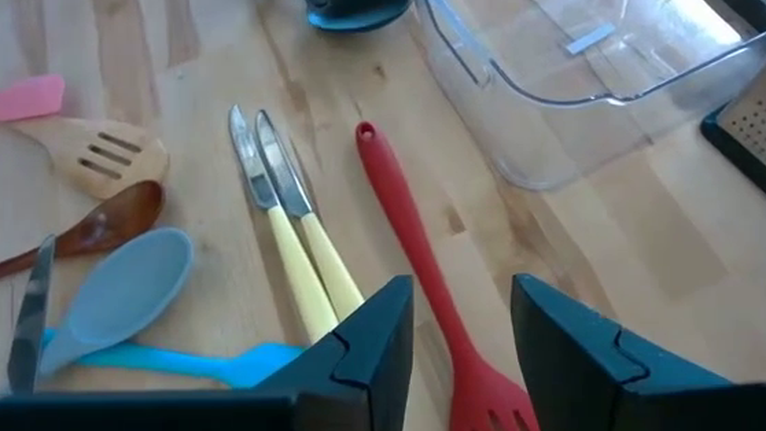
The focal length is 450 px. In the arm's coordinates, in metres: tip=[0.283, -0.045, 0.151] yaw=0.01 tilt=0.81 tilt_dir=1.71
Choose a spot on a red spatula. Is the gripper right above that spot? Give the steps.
Red spatula: at (424, 272)
Spot straight below the gripper: (485, 374)
Error right in the image ~ -0.034 m
Error up in the image ~ 0.061 m
Image right, in the arm's axes = (cos(yaw), sin(yaw)) = (cos(0.01), sin(0.01)) = (1.000, 0.010)
Image up, in the arm's axes = (-sin(yaw), cos(yaw)) = (-0.010, 1.000)
Move = error right * image right + error up * image up = -0.034 * (1.000, 0.010) + 0.061 * (-0.010, 1.000) = (-0.035, 0.061) m
Target = tip + move = (0.283, -0.045) + (-0.035, 0.061) = (0.248, 0.016) m
Distance to move = sqrt((-0.035)**2 + 0.061**2) = 0.070 m
Lined up (within 0.02 m)? 0.070 >= 0.02, so no
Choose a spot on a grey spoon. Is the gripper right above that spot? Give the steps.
Grey spoon: at (122, 287)
Spot straight below the gripper: (485, 374)
Error right in the image ~ -0.220 m
Error up in the image ~ 0.049 m
Image right, in the arm's axes = (cos(yaw), sin(yaw)) = (cos(0.01), sin(0.01)) = (1.000, 0.010)
Image up, in the arm's axes = (-sin(yaw), cos(yaw)) = (-0.010, 1.000)
Move = error right * image right + error up * image up = -0.220 * (1.000, 0.010) + 0.049 * (-0.010, 1.000) = (-0.220, 0.047) m
Target = tip + move = (0.283, -0.045) + (-0.220, 0.047) = (0.063, 0.002) m
Distance to move = sqrt((-0.220)**2 + 0.047**2) = 0.225 m
Lined up (within 0.02 m)? 0.225 >= 0.02, so no
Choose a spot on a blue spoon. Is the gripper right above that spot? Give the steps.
Blue spoon: at (199, 363)
Spot straight below the gripper: (485, 374)
Error right in the image ~ -0.169 m
Error up in the image ~ 0.007 m
Image right, in the arm's axes = (cos(yaw), sin(yaw)) = (cos(0.01), sin(0.01)) = (1.000, 0.010)
Image up, in the arm's axes = (-sin(yaw), cos(yaw)) = (-0.010, 1.000)
Move = error right * image right + error up * image up = -0.169 * (1.000, 0.010) + 0.007 * (-0.010, 1.000) = (-0.169, 0.005) m
Target = tip + move = (0.283, -0.045) + (-0.169, 0.005) = (0.114, -0.040) m
Distance to move = sqrt((-0.169)**2 + 0.005**2) = 0.169 m
Lined up (within 0.02 m)? 0.169 >= 0.02, so no
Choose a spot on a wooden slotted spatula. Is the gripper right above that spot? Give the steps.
Wooden slotted spatula: at (103, 148)
Spot straight below the gripper: (485, 374)
Error right in the image ~ -0.277 m
Error up in the image ~ 0.161 m
Image right, in the arm's axes = (cos(yaw), sin(yaw)) = (cos(0.01), sin(0.01)) = (1.000, 0.010)
Image up, in the arm's axes = (-sin(yaw), cos(yaw)) = (-0.010, 1.000)
Move = error right * image right + error up * image up = -0.277 * (1.000, 0.010) + 0.161 * (-0.010, 1.000) = (-0.279, 0.158) m
Target = tip + move = (0.283, -0.045) + (-0.279, 0.158) = (0.004, 0.113) m
Distance to move = sqrt((-0.279)**2 + 0.158**2) = 0.321 m
Lined up (within 0.02 m)? 0.321 >= 0.02, so no
